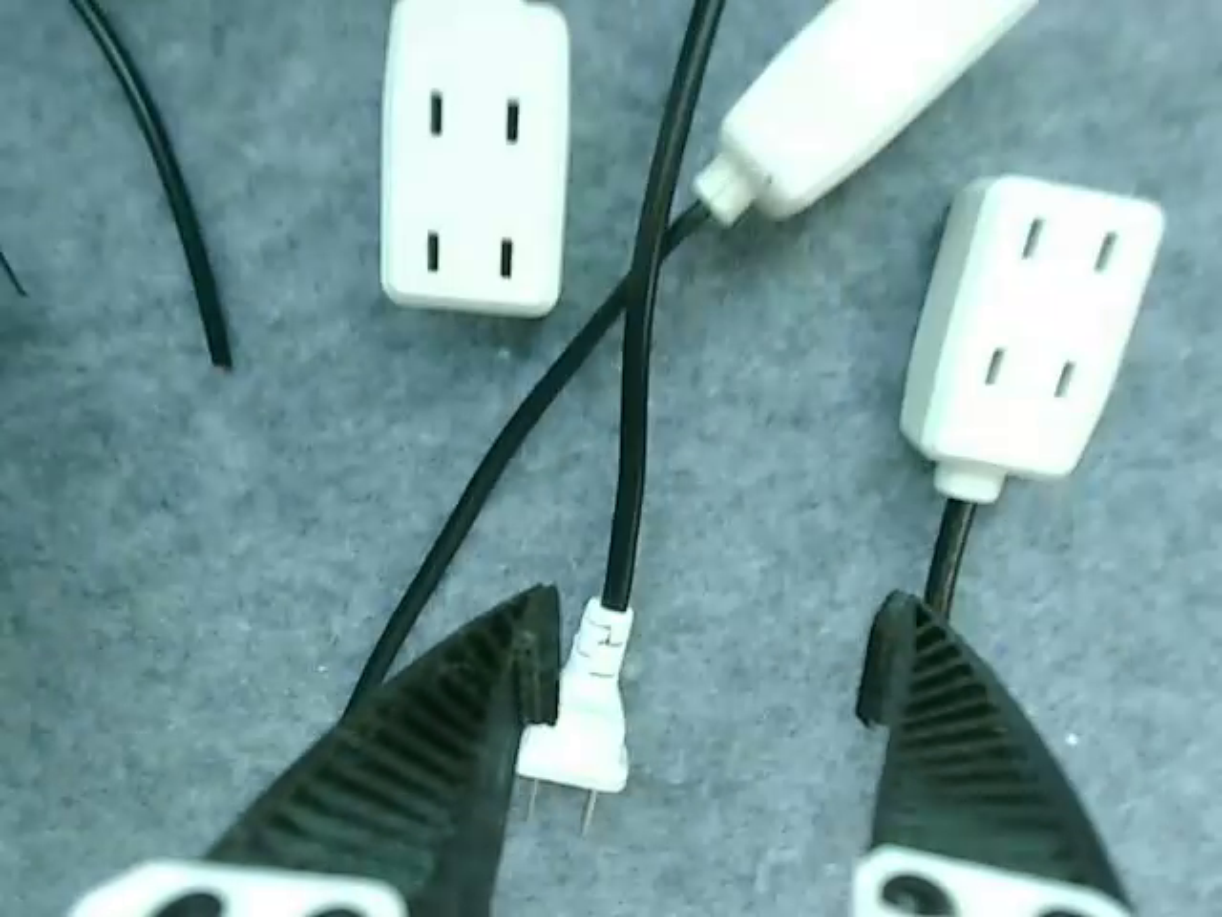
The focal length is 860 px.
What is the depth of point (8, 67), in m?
0.156
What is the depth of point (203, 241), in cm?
16.2
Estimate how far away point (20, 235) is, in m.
0.162
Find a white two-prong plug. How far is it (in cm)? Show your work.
Position in the image: (577, 717)
Opposite edges: (568, 784), (604, 608)
Apparent span = √((604 − 568)² + (784 − 608)²) = 180 px
True span ≈ 3.6 cm
Distance = focal length × true span ÷ apparent span = 860 × 3.6 ÷ 180 = 17.2 cm
